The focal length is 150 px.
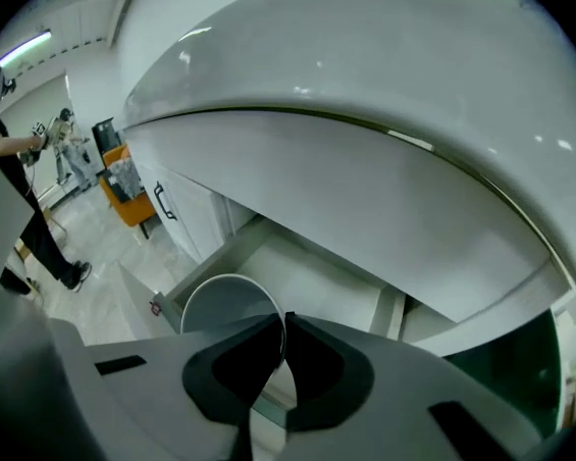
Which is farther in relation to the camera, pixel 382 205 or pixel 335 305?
pixel 335 305

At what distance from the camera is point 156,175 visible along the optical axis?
0.316 meters

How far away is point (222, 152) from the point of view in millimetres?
128

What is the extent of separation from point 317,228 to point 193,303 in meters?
0.120

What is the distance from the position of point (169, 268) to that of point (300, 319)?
1050 millimetres

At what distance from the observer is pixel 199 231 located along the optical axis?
1.054ft

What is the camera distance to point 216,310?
0.381 feet

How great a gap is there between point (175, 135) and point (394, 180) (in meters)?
0.240

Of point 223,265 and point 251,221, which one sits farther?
point 251,221

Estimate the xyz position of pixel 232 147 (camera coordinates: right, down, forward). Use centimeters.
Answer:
(-4.6, -7.1, 11.7)

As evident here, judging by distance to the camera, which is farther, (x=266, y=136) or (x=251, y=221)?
(x=251, y=221)

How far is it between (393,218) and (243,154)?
117 millimetres

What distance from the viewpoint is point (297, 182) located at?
0.341ft

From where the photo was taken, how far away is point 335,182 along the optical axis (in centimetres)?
8.6

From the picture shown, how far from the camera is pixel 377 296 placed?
229 mm

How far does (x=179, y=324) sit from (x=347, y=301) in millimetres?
232

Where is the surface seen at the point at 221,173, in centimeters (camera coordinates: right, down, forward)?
(-7.0, -6.1, 15.0)

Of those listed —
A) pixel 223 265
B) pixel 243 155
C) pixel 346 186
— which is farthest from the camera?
pixel 223 265

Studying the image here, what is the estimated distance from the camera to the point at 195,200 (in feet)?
0.767

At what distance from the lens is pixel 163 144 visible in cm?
19.3

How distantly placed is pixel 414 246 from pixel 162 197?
0.544m

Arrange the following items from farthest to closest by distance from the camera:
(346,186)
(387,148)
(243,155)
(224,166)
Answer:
1. (224,166)
2. (243,155)
3. (346,186)
4. (387,148)

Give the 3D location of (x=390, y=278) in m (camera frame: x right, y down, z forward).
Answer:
(0.078, 0.036, 0.100)
